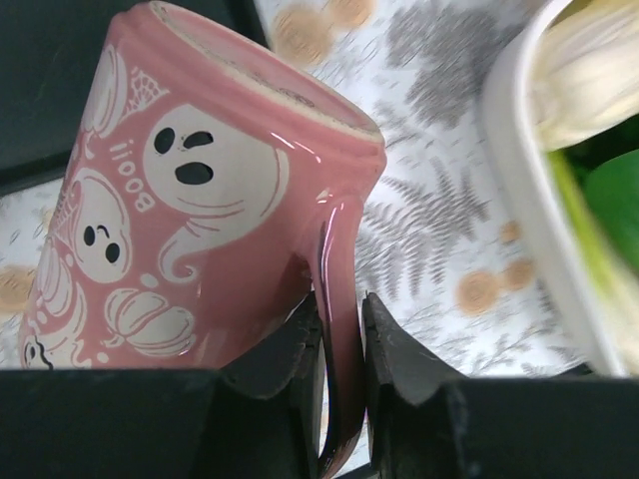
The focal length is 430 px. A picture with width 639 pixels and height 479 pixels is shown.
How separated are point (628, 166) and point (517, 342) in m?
0.179

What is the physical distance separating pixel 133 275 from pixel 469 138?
0.918ft

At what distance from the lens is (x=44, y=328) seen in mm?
128

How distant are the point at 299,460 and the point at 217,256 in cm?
5.4

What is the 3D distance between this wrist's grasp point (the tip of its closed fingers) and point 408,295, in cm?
20.1

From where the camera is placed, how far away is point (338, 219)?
11.2cm

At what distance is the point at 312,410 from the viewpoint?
3.50 inches

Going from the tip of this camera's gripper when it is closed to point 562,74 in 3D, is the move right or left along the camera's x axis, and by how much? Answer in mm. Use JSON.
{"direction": "right", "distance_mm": 128}

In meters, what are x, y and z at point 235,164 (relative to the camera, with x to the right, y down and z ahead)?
(-0.019, -0.017, 0.100)

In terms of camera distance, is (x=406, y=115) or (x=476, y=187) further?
(x=476, y=187)

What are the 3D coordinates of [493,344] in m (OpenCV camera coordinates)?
(0.154, 0.093, 0.366)

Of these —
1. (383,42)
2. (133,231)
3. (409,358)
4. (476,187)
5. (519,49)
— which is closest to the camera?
(409,358)

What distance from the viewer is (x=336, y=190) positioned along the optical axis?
11.1cm

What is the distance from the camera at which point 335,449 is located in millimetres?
100

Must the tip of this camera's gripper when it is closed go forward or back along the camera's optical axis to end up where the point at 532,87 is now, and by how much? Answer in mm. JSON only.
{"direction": "forward", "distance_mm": 94}

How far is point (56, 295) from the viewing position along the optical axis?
12.4cm

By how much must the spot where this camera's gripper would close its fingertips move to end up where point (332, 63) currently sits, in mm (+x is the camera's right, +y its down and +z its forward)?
(1, -139, 141)

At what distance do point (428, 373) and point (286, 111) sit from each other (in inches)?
2.54

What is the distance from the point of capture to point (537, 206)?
271mm

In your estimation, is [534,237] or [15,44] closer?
[15,44]

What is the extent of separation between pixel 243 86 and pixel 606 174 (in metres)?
0.277

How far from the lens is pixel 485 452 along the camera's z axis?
2.9 cm

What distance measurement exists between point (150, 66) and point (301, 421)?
81mm

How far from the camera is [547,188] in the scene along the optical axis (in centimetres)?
25.2

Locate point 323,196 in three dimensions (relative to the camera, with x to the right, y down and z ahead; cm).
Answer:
(0.1, -1.1, 10.9)

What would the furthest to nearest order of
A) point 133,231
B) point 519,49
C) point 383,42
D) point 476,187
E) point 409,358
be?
point 476,187 > point 383,42 > point 519,49 > point 133,231 > point 409,358

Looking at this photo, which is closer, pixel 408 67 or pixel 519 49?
pixel 519 49
